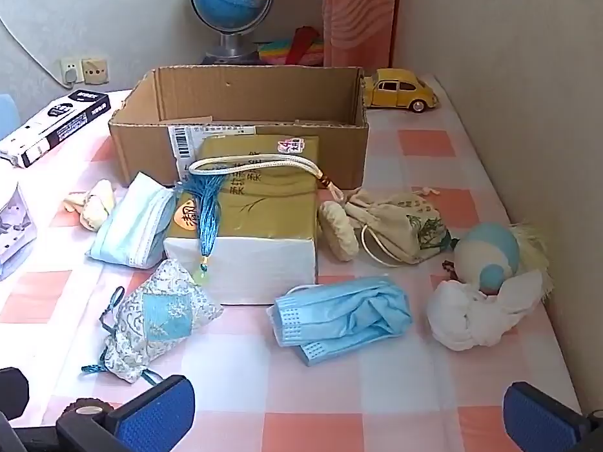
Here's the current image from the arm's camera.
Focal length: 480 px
The length of the blue mask near (329, 319) is about 8 centimetres.
The real width of the blue mask near (329, 319) is roughly 4 centimetres.
From the lens, the blue mask near (329, 319) is about 29 centimetres away.
From the lens, the yellow toy car is about 54 centimetres away.
